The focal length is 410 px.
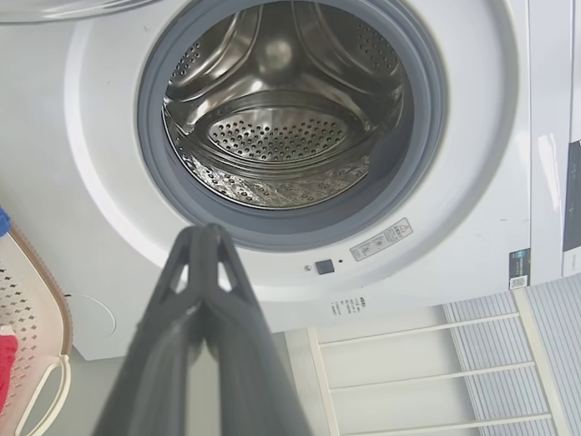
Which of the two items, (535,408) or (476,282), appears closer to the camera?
(476,282)

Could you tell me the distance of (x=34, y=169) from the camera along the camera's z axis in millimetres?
468

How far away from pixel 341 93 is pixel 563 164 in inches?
16.94

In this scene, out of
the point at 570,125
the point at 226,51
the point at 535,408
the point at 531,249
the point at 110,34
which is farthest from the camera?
the point at 535,408

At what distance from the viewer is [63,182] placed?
0.48 meters

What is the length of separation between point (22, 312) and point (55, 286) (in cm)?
6.4

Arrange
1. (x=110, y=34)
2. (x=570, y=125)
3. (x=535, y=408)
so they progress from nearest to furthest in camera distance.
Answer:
(x=110, y=34) → (x=570, y=125) → (x=535, y=408)

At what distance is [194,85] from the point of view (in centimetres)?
80.7

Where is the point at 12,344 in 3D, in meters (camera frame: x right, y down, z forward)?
(-0.344, 0.159, 0.461)

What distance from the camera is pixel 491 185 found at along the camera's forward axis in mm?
507

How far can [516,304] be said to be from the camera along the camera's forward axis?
1.92 m

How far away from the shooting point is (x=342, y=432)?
1.99 meters

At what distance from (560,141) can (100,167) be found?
0.53m

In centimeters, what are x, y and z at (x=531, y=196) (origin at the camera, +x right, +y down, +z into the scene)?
(27.9, -2.6, 52.6)

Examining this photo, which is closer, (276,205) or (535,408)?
(276,205)

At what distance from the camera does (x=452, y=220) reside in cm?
53.9

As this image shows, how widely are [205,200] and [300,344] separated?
1.73m

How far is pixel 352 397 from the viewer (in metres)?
2.02

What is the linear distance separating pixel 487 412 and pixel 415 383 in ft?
0.97

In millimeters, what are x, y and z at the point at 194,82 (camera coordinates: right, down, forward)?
(-193, -275, 802)

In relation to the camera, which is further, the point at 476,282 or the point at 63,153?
the point at 476,282

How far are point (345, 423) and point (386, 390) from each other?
0.818ft

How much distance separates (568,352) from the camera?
5.707ft
